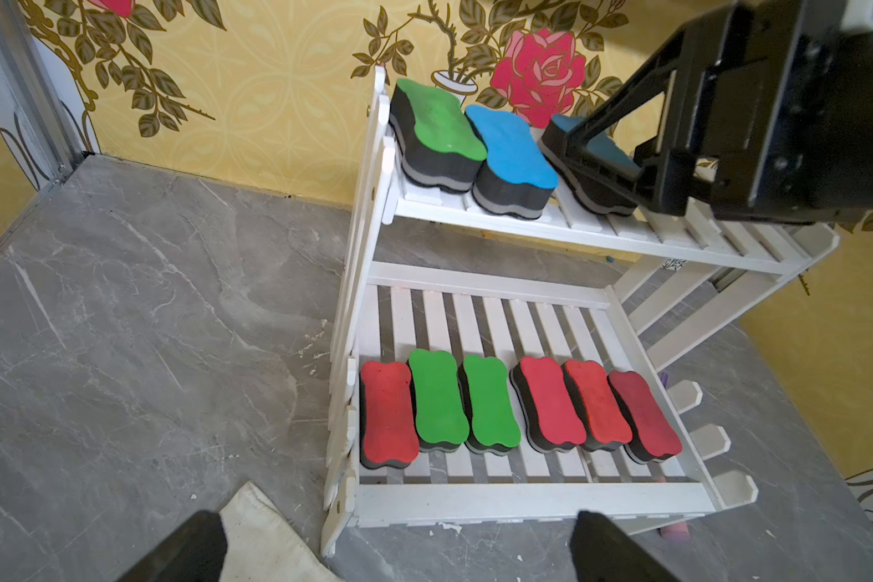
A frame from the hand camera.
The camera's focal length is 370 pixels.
Question: How much left-right adjustment before the fingers are lined up with the red eraser located at column 387, row 419?
Answer: 0.3 centimetres left

Question: fingertips to the red eraser located at column 387, row 419, forward component along the gripper's pointing direction only?
Answer: Approximately 13.4 centimetres

